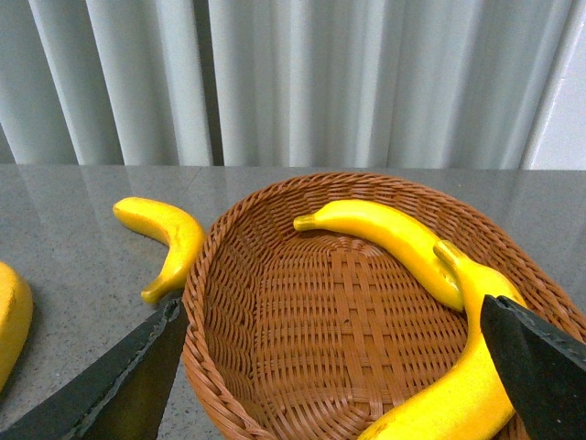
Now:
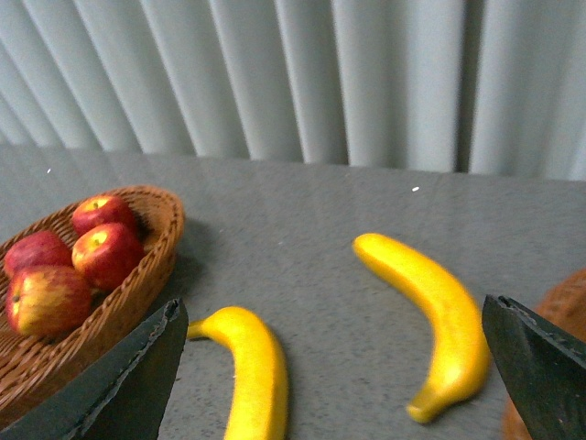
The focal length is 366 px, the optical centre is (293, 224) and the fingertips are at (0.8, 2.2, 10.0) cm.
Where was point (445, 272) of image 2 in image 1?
[180, 209]
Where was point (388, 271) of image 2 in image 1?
[139, 220]
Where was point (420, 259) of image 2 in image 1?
[163, 206]
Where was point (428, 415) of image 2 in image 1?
[155, 294]
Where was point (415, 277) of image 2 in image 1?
[158, 217]
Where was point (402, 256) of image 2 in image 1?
[150, 206]
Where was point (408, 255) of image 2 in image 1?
[156, 205]
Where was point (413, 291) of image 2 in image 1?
[157, 228]
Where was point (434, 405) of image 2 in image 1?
[161, 287]
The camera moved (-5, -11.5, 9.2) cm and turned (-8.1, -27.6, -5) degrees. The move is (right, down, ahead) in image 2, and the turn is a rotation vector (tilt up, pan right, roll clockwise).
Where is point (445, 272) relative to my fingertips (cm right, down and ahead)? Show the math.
Match in image 1: (180, 209)
Lens distortion: small
With the camera's turn undone = (180, 209) rotated by (8.1, 27.6, 5) degrees = (364, 155)
Shift in y = 155 − 272 = -117 px
Pixels from centre = 155 − 224 = -69 px
Depth = (focal length × move down − pixels from centre × move ahead) ÷ shift = (366 × (-11.5) − (-69) × 9.2) ÷ (-117) = (-4209 − (-634.8)) ÷ (-117) = -3574.2 ÷ (-117) = 30.5 cm
Right of the camera = (x − centre x) × depth ÷ focal length = (445 − 293) × 30.5 ÷ 366 = 12.7 cm
Down from the camera = (y − centre y) × depth ÷ focal length = (272 − 224) × 30.5 ÷ 366 = 4.0 cm
From the fingertips = (right, down, depth) − fingertips = (12.7, 4.0, 30.5) − (0.8, 2.2, 10.0) = (11.9, 1.8, 20.5) cm
Between the fingers? no
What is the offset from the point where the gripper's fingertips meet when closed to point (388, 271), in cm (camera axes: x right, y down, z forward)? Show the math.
Match in image 1: (139, 220)
Lens distortion: small
With the camera's turn undone = (139, 220) rotated by (8.1, 27.6, 5) degrees = (326, 164)
Shift in y = 164 − 271 = -107 px
Pixels from centre = 164 − 224 = -60 px
Depth = (focal length × move down − pixels from centre × move ahead) ÷ shift = (366 × (-11.5) − (-60) × 9.2) ÷ (-107) = (-4209 − (-552)) ÷ (-107) = -3657 ÷ (-107) = 34.2 cm
Right of the camera = (x − centre x) × depth ÷ focal length = (388 − 293) × 34.2 ÷ 366 = 8.9 cm
Down from the camera = (y − centre y) × depth ÷ focal length = (271 − 224) × 34.2 ÷ 366 = 4.4 cm
From the fingertips = (right, down, depth) − fingertips = (8.9, 4.4, 34.2) − (0.8, 2.2, 10.0) = (8.1, 2.2, 24.2) cm
Between the fingers? no
